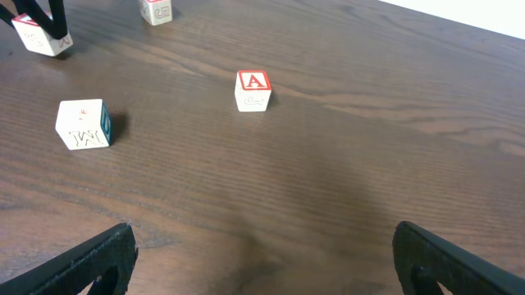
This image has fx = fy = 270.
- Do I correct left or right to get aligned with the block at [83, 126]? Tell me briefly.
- That's left.
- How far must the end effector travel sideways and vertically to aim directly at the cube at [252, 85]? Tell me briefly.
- Roughly 0.009 metres to the left and 0.018 metres up.
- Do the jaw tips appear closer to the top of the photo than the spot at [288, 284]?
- Yes.
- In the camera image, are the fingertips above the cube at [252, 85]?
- No.
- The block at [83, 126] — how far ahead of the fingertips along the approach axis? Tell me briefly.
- 0.118 metres along the approach axis.
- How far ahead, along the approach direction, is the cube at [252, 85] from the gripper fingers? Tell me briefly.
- Looks like 0.187 metres.
